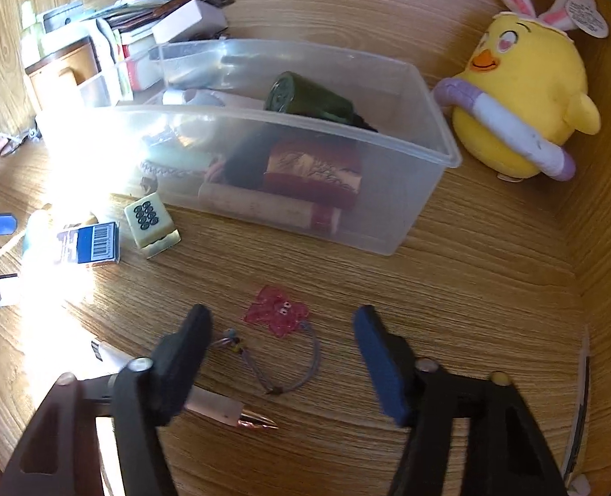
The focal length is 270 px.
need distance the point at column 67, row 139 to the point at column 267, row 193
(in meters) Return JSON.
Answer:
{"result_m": 0.149}
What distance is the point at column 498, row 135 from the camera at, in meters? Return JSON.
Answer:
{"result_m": 0.156}
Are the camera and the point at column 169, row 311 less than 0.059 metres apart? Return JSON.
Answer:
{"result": false}
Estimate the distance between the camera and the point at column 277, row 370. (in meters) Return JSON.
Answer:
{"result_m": 0.113}
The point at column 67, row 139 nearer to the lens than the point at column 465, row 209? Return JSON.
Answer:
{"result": true}
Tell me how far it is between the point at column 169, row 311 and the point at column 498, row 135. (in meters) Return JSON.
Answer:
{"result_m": 0.246}
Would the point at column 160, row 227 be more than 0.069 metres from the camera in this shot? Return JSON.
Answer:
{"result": true}
